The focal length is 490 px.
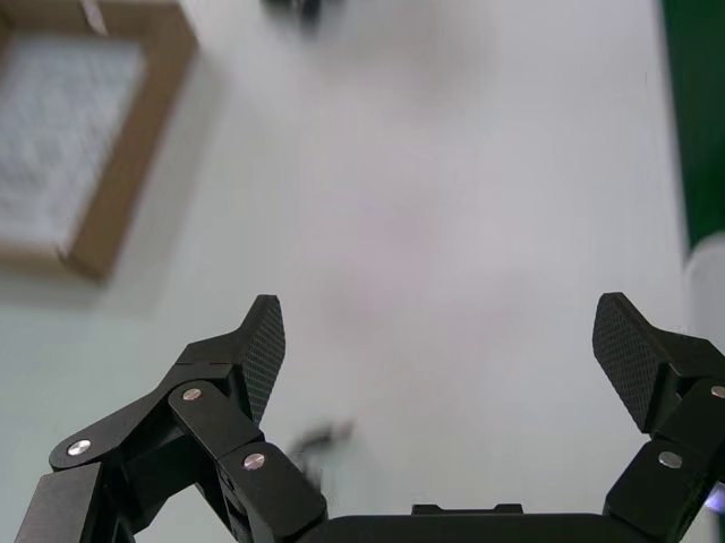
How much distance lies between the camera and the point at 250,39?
458 millimetres

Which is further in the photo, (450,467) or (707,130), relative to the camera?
(707,130)

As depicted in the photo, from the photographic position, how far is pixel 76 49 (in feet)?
1.566

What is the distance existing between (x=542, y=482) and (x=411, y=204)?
215mm

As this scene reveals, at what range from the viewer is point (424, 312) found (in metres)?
0.347

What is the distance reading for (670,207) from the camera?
0.351 metres

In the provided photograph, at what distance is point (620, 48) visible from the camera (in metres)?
0.410

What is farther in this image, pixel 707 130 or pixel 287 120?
pixel 707 130

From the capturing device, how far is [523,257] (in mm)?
352

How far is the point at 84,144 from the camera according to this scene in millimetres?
436

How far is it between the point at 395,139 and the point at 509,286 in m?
0.154

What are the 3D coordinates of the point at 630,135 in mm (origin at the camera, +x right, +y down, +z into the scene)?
(215, -110, 378)

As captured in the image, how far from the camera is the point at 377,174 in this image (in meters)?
0.395

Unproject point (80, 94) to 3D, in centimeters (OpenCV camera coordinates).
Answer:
(-24.8, -15.7, 45.7)

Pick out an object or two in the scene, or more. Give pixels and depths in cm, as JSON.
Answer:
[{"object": "box", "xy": [130, 170], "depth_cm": 40.1}]

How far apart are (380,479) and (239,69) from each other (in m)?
0.361

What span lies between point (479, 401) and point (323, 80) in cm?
29.9

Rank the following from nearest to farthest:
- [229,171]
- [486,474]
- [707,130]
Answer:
[486,474] < [229,171] < [707,130]
